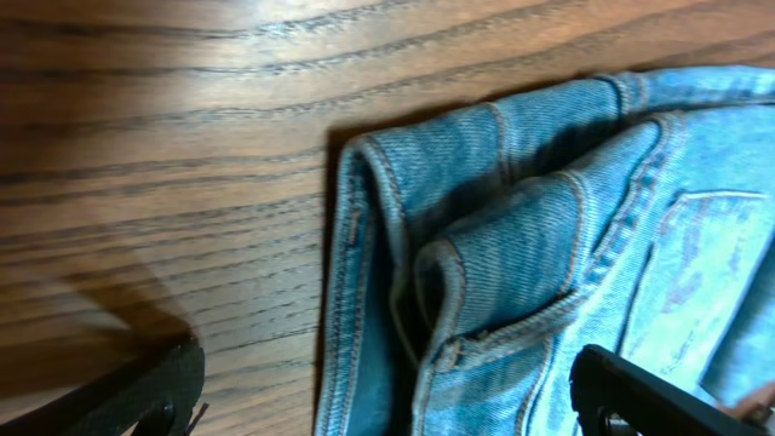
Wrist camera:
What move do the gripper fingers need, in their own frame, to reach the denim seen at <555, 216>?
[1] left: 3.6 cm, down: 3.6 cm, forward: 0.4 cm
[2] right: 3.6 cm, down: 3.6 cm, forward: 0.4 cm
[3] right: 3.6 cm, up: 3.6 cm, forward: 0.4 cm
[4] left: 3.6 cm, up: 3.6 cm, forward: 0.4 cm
3
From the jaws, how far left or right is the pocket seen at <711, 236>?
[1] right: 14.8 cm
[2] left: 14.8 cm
1
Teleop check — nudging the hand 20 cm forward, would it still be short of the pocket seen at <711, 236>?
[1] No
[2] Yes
1
